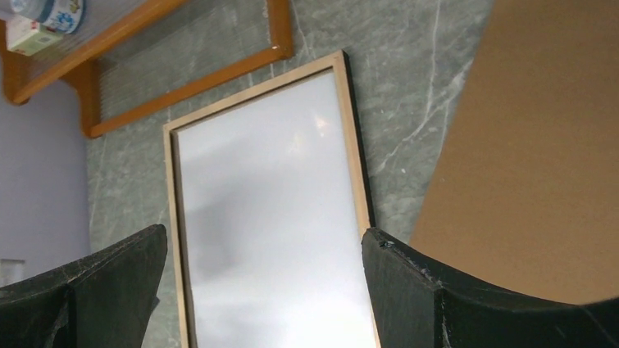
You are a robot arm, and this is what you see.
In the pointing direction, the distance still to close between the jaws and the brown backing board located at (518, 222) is 11.4 centimeters.
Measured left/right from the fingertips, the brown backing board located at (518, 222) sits 23.8 centimeters right.
